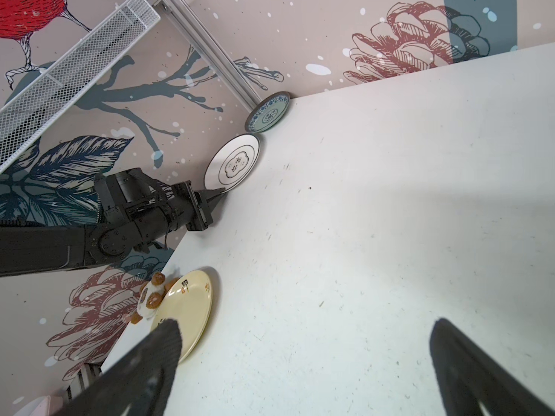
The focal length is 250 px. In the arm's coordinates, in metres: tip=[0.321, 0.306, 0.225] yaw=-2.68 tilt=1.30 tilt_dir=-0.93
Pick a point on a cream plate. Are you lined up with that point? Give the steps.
Cream plate: pixel (189, 308)
Going straight down, the gripper lands at: (433, 397)
Error right in the image ~ -0.371 m
Error up in the image ~ 0.144 m
Image right, in the arm's axes = (cos(yaw), sin(yaw)) = (cos(-2.68), sin(-2.68)) = (-0.895, -0.445)
Image up, in the arm's axes = (-sin(yaw), cos(yaw)) = (0.445, -0.895)
Move = error right * image right + error up * image up = -0.371 * (-0.895, -0.445) + 0.144 * (0.445, -0.895) = (0.396, 0.036) m
Goal = tip + move = (0.321, 0.306) + (0.396, 0.036) = (0.717, 0.342) m
Distance to move = sqrt(0.396**2 + 0.036**2) = 0.398 m
Lined up (within 0.02 m)? 0.398 >= 0.02, so no
